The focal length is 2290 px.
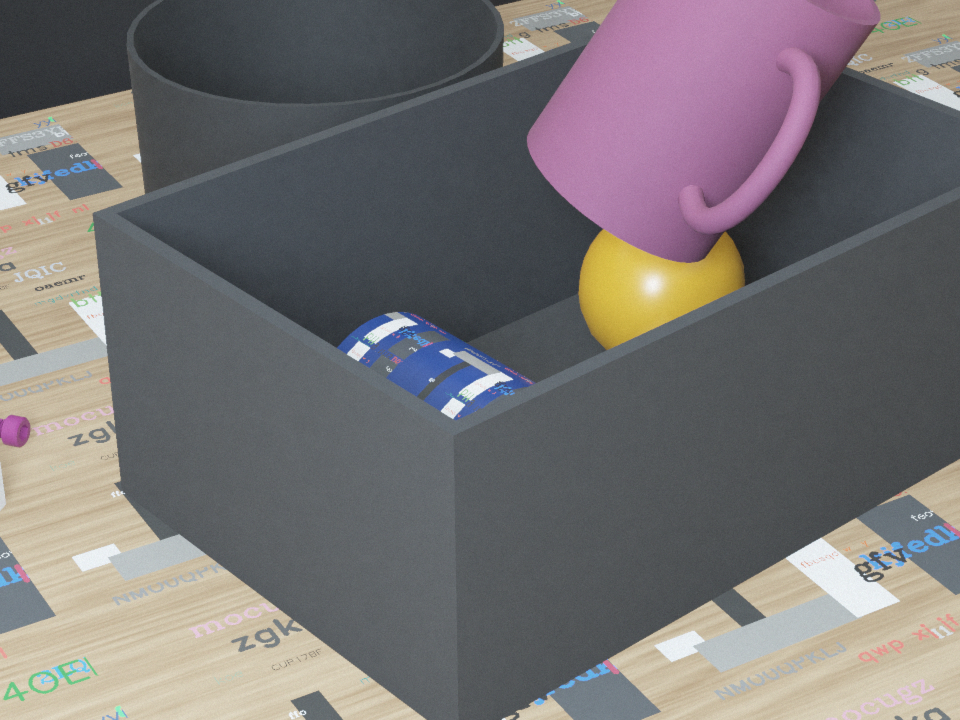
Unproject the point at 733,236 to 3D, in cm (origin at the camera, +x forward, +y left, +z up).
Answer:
(100.9, -11.2, 5.4)

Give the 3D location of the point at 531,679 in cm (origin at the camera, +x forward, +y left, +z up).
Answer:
(76.7, -1.7, -10.7)

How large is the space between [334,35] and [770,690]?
472 mm

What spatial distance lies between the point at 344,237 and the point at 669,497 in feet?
0.641

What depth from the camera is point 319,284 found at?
0.904 m

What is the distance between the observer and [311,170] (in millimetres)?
878

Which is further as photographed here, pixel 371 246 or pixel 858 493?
pixel 371 246

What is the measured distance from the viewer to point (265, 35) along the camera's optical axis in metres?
1.117

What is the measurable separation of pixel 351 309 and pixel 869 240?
0.735 feet

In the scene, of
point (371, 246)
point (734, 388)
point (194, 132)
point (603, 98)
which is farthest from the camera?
point (194, 132)

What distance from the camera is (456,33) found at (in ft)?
3.581

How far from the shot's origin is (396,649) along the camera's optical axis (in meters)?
0.764

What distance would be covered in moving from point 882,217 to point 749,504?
17.8 centimetres

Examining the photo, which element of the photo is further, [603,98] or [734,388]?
[603,98]

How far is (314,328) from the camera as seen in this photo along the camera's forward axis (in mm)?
911

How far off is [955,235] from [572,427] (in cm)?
19.0

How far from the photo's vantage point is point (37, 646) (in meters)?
0.801

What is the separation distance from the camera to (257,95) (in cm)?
112.9

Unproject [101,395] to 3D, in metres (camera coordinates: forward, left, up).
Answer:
(0.946, 0.156, -0.015)

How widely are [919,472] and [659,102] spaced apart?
177 millimetres

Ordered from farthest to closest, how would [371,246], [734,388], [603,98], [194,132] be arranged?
[194,132] → [371,246] → [603,98] → [734,388]

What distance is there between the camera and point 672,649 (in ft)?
2.612
